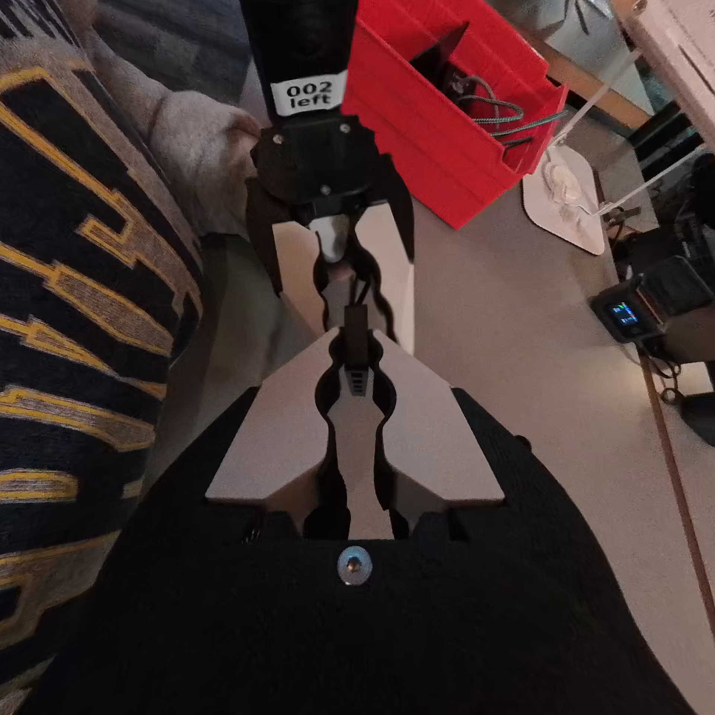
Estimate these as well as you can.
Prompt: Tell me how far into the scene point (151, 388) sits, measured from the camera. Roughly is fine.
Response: That's 15 cm.

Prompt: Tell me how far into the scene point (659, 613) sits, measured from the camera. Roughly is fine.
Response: That's 31 cm.

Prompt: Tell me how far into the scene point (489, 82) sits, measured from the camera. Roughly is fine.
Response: That's 39 cm.

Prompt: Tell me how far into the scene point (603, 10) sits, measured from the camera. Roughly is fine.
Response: That's 70 cm.

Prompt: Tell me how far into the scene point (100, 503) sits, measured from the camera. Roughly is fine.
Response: That's 12 cm.

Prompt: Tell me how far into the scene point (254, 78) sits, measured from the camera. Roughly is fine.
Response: That's 32 cm.

